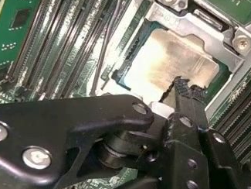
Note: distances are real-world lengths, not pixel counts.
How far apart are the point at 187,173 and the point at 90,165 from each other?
1.42 inches

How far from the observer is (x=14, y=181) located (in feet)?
0.214

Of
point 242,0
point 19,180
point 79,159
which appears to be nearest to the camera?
point 19,180

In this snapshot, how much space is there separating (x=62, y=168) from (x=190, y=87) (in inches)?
4.26

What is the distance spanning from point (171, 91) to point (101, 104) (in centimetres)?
6.4

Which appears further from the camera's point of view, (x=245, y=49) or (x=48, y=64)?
(x=48, y=64)

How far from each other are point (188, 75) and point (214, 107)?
30 mm

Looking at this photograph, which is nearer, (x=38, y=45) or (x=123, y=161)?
(x=123, y=161)

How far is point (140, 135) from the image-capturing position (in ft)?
0.351

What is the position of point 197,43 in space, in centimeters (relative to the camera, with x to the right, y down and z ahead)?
(3.8, -2.7, 16.2)

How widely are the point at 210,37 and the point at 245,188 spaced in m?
0.093

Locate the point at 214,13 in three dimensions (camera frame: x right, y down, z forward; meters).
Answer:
(0.046, -0.041, 0.156)

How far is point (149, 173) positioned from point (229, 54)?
0.092 m

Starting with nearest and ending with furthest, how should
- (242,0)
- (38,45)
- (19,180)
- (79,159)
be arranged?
1. (19,180)
2. (79,159)
3. (242,0)
4. (38,45)

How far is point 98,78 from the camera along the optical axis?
0.598ft

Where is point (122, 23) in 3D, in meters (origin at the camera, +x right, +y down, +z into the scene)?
(-0.001, -0.037, 0.167)

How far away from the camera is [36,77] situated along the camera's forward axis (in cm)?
18.6

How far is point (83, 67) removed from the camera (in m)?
0.181

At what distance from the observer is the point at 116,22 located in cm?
16.7

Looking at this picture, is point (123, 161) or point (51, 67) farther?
point (51, 67)

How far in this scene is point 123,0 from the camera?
0.162 m

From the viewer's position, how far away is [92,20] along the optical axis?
0.168 m

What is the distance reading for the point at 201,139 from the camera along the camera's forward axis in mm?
121
